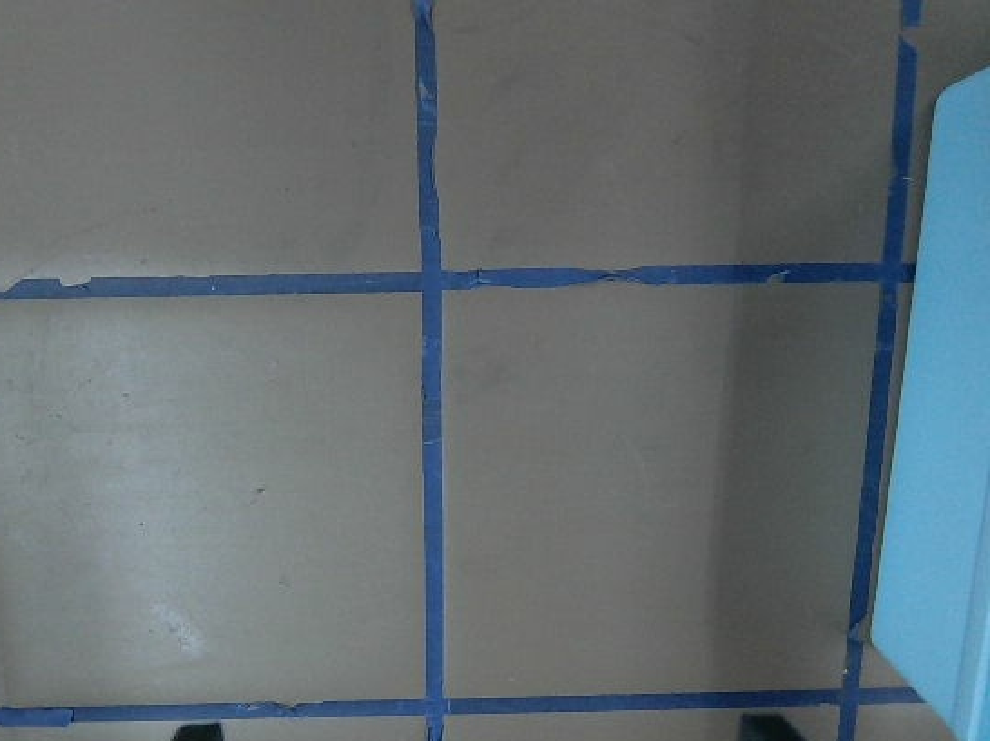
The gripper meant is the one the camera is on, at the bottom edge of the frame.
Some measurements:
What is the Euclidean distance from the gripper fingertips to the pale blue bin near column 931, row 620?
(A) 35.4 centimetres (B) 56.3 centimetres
A

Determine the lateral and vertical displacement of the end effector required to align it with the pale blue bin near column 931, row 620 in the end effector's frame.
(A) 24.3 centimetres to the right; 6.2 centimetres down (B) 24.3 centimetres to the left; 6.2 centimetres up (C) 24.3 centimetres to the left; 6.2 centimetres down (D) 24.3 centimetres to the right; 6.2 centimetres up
A

